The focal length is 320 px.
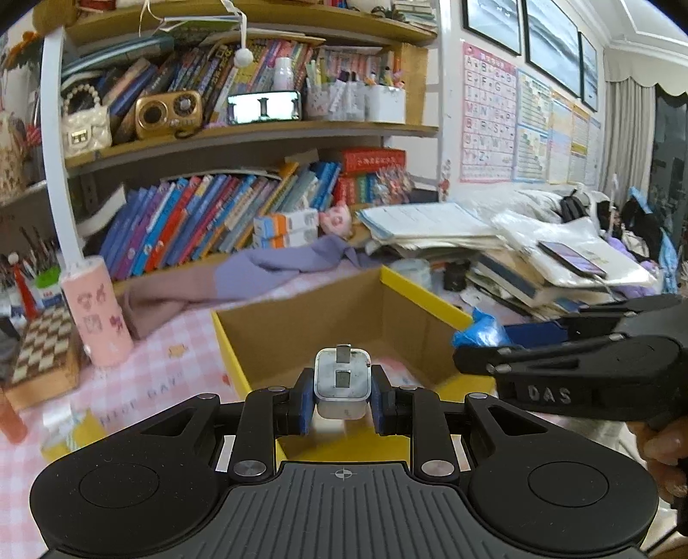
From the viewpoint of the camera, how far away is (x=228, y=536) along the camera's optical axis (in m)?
0.040

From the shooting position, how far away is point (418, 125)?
30.47 inches

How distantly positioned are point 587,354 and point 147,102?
700 mm

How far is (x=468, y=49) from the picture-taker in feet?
3.470

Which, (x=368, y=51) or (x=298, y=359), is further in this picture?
(x=368, y=51)

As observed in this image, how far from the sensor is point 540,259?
488 mm

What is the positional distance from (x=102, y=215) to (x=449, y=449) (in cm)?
69.4

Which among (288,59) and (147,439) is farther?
(288,59)

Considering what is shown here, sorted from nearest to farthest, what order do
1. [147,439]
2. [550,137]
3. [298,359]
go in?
[147,439], [298,359], [550,137]

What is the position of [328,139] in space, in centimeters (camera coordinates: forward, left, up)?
(87.1, 4.9, 46.6)

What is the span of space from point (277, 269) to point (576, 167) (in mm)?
2715

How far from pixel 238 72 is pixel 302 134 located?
0.223 metres

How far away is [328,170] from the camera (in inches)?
31.07

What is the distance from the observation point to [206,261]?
693mm

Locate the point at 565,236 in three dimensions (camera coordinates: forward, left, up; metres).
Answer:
(0.615, -0.514, 0.143)

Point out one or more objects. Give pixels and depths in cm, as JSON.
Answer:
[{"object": "small white plug adapter", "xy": [343, 382], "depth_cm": 12.9}, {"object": "open yellow cardboard box", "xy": [424, 297], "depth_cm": 38.6}, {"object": "blue packet", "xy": [477, 331], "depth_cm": 20.2}]

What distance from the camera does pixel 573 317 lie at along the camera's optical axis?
0.170 meters

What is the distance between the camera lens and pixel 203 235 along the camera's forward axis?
677mm
